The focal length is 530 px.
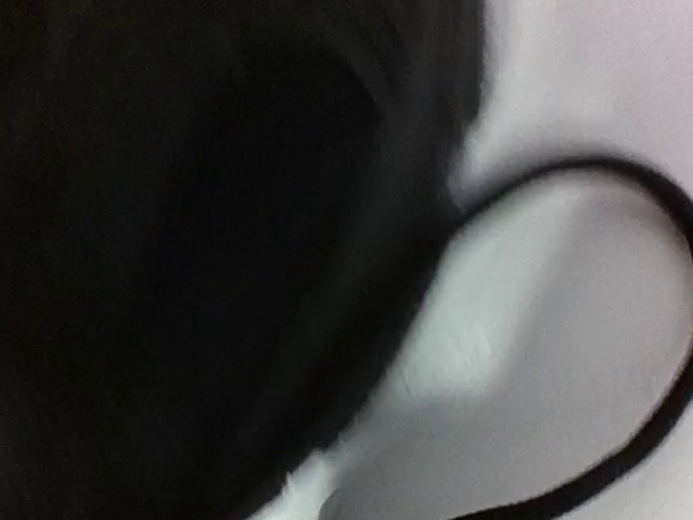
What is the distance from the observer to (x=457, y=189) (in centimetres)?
9.0

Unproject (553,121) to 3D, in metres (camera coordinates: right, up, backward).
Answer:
(0.033, 0.022, -0.080)

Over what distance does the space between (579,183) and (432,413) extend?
0.045m

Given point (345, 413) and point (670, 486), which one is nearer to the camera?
point (670, 486)

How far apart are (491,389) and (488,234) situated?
2.6cm

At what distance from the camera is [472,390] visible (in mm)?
85

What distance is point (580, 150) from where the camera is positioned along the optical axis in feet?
0.256

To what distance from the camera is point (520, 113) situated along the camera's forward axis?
83 millimetres

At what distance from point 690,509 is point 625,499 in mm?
13

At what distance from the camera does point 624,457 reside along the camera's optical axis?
7.1cm

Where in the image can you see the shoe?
(124, 228)

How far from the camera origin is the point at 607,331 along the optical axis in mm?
76

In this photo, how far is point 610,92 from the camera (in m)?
0.072

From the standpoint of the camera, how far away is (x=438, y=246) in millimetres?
92

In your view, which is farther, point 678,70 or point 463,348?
point 463,348

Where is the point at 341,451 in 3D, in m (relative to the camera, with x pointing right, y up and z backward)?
(-0.001, -0.035, -0.093)
